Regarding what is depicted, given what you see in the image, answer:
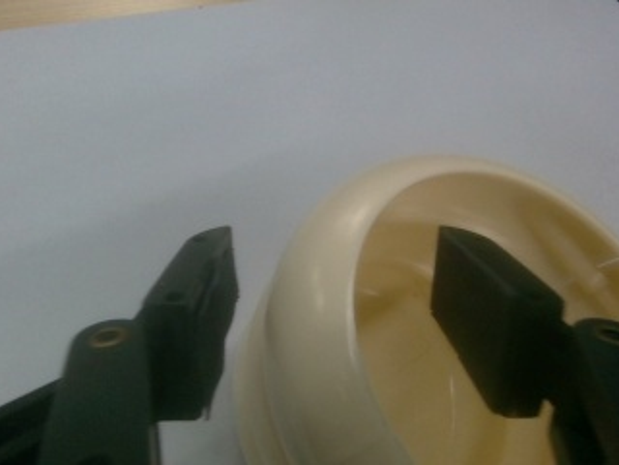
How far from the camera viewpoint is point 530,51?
1.075 feet

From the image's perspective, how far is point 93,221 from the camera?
172 millimetres

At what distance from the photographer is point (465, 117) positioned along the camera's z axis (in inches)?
10.59

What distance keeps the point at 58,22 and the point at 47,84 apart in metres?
0.049

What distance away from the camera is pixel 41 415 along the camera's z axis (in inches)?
2.42

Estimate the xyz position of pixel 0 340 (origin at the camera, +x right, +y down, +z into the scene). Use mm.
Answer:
(-110, 38, 144)

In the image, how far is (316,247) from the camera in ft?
0.290

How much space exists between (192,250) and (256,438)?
92mm

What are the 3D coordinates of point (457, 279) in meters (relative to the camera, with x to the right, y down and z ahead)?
(0.032, 0.010, 0.092)

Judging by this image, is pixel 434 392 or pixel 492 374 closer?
pixel 492 374

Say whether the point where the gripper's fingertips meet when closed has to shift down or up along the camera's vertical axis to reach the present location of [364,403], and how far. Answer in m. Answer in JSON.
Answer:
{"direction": "down", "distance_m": 0.022}

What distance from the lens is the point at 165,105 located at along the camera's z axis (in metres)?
0.209

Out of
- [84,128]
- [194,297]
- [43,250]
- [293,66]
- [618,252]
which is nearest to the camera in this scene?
[194,297]

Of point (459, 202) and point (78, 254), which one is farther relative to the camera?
point (78, 254)

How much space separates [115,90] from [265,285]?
4.90 inches

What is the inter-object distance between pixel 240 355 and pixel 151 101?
0.133m

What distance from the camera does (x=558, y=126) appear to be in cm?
29.2

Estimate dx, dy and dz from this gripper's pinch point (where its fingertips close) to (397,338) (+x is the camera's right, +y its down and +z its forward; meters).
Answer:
(0.033, 0.038, 0.069)

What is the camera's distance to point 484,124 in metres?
0.271

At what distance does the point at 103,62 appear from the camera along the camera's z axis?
210 mm

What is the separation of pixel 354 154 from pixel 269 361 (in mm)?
161

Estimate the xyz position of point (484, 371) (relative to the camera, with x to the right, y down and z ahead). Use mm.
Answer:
(34, 27, 82)

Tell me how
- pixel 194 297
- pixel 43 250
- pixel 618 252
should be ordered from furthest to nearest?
1. pixel 43 250
2. pixel 618 252
3. pixel 194 297

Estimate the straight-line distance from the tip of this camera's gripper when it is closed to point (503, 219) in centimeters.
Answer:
5.2

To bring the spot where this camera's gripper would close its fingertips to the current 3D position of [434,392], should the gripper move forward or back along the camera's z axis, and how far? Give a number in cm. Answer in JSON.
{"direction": "forward", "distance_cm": 6.4}

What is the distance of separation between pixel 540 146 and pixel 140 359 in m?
0.288

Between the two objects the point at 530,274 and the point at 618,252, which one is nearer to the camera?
the point at 530,274
